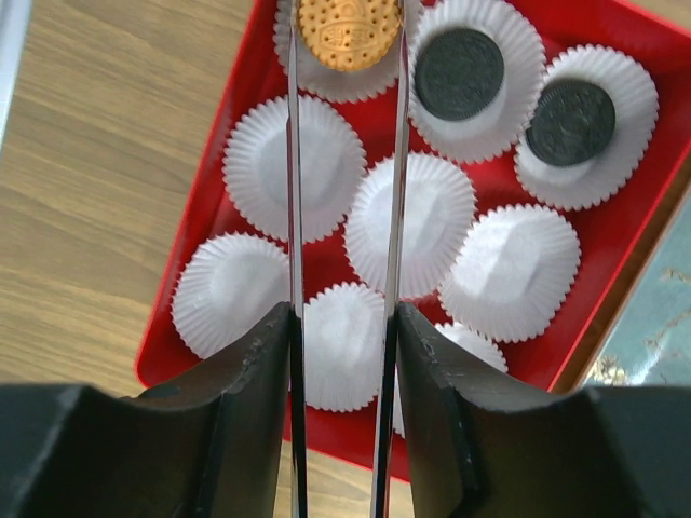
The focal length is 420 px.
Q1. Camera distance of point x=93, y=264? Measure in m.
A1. 0.262 m

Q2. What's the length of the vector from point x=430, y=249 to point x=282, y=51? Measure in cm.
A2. 13.0 cm

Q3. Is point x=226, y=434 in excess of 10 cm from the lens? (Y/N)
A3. N

